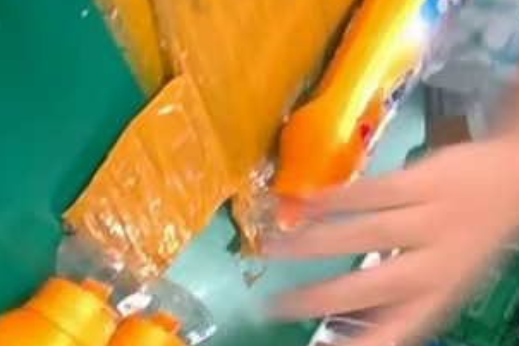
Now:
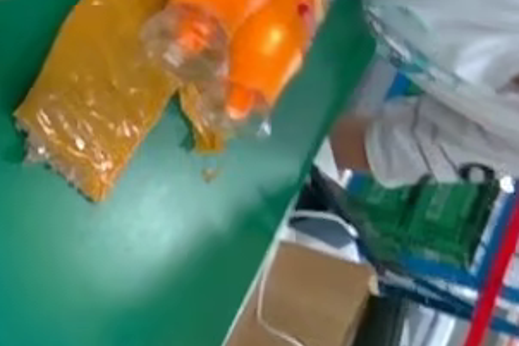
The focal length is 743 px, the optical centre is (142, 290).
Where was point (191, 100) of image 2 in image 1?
[243, 206]
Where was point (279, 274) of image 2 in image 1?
out of view
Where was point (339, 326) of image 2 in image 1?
out of view
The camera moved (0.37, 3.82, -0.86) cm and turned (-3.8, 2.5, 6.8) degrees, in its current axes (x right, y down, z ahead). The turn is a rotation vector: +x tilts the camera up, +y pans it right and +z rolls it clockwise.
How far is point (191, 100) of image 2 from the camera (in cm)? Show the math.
Match in image 1: (243, 206)
Lens distortion: small
Without the rotation = (243, 206) rotated by (3.8, -2.5, -6.8) degrees = (197, 147)
Shift in y = 147 − 100 = 47 px
Pixels from centre = 147 − 290 = -143 px
Depth = (focal length × move down − pixels from centre × move ahead) / shift = (743 × 3.82 − (-143) × (-0.86)) / 47 = (2838.26 − 122.98) / 47 = 2715.28 / 47 = 57.8 cm
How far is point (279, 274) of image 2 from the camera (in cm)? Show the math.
Match in image 1: out of view, so can't triangulate
Estimated depth ≈ 82.6 cm
